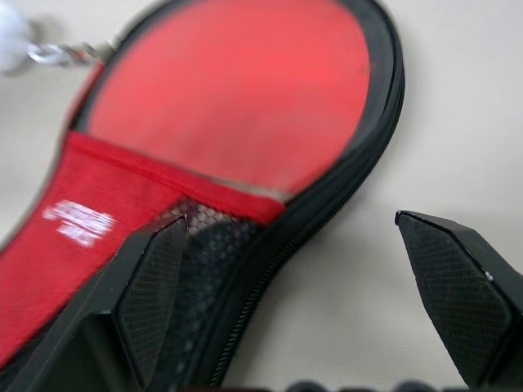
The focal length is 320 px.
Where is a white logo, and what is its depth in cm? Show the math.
Position in the image: (84, 224)
Opposite edges: (71, 238), (82, 206)
Apparent size = √((82 − 71)² + (238 − 206)²) = 34 px
Physical size ≈ 1.6 cm
Distance = focal length × physical size ÷ apparent size = 320 × 1.6 ÷ 34 = 15.1 cm
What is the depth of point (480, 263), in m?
0.067
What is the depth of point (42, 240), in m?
0.154
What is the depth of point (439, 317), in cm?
8.0
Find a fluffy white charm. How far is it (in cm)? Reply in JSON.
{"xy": [15, 28], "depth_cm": 24.6}
